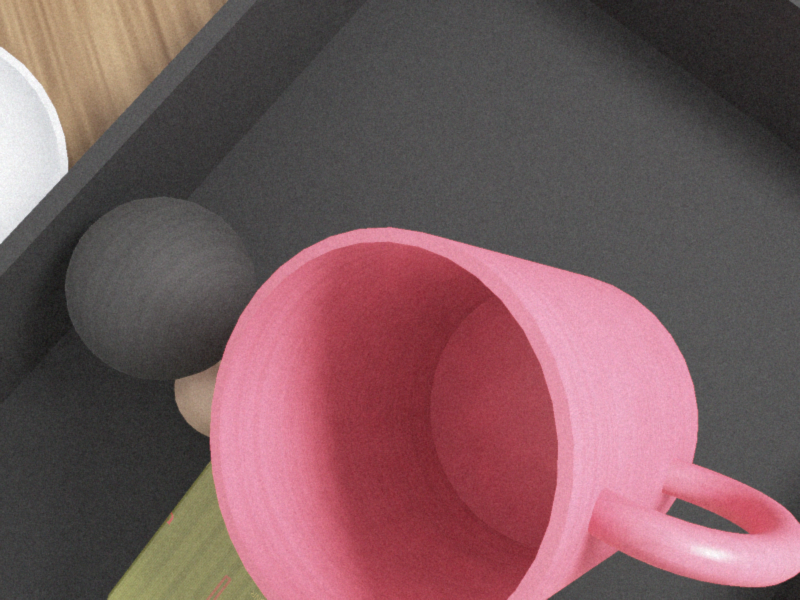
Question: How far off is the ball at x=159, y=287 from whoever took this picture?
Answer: 24.9 cm

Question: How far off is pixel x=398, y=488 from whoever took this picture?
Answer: 24.9 cm

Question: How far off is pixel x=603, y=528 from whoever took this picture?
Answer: 15.8 cm

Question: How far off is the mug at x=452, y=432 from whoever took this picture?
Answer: 27.5 cm

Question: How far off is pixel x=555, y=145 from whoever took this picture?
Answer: 34.9 cm

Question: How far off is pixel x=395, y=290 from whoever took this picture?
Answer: 22.5 cm

